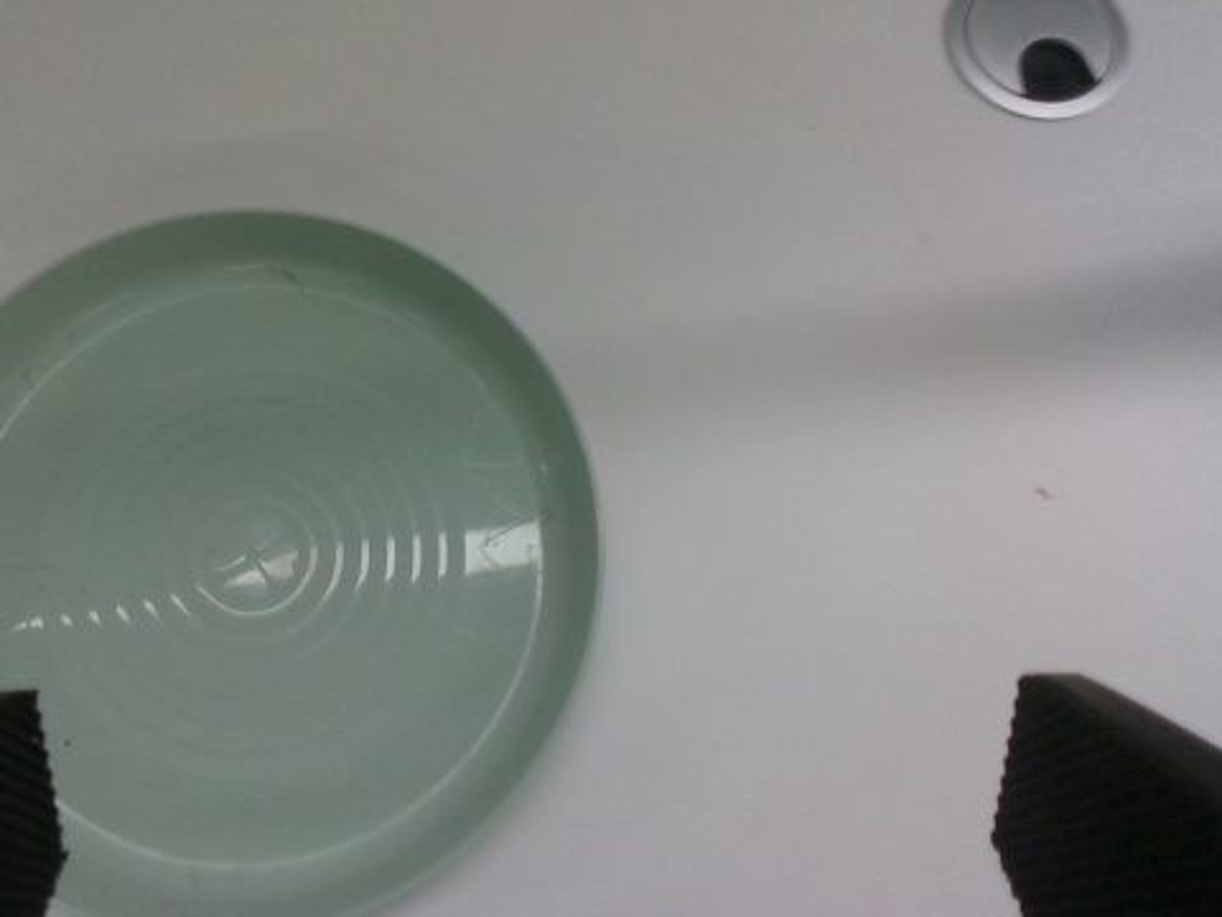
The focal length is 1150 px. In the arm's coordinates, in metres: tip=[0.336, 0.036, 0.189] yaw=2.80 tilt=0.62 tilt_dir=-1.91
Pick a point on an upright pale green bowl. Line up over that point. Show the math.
Upright pale green bowl: pixel (240, 566)
Spot straight below the gripper: (514, 768)
Gap right in the picture ≈ -0.075 m
Gap up in the picture ≈ 0.053 m
Picture right, in the arm's axes = (cos(yaw), sin(yaw)) = (cos(2.80), sin(2.80)) = (-0.942, 0.335)
Picture up, in the arm's axes = (-sin(yaw), cos(yaw)) = (-0.335, -0.942)
Move = gap right × picture right + gap up × picture up = -0.075 × (-0.942, 0.335) + 0.053 × (-0.335, -0.942) = (0.053, -0.075) m
Target = tip + move = (0.336, 0.036) + (0.053, -0.075) = (0.389, -0.039) m
Distance to move = √(0.053² + (-0.075)²) = 0.092 m
Already lined up (within 0.02 m)? 0.092 ≥ 0.02, so no
